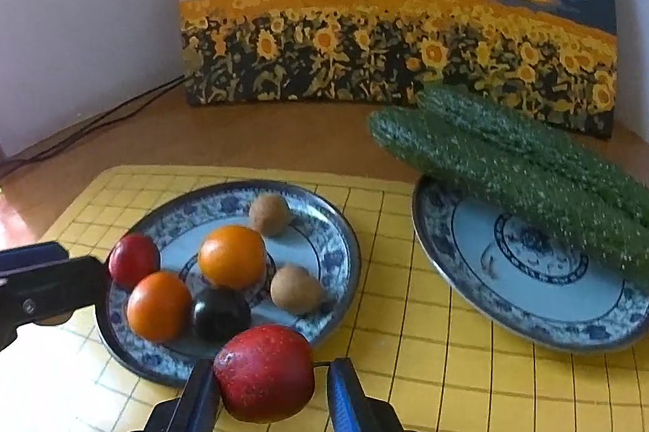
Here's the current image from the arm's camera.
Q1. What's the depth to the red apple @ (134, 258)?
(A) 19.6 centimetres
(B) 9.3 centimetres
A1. A

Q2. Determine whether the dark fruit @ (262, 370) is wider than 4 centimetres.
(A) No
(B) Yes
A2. A

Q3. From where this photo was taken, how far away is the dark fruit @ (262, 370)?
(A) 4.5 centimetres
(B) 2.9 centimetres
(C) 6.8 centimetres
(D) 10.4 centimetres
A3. D

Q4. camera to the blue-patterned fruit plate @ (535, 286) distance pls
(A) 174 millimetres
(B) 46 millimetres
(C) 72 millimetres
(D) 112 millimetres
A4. A

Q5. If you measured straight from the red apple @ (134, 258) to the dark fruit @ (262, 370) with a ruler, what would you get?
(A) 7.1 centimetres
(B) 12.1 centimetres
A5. B

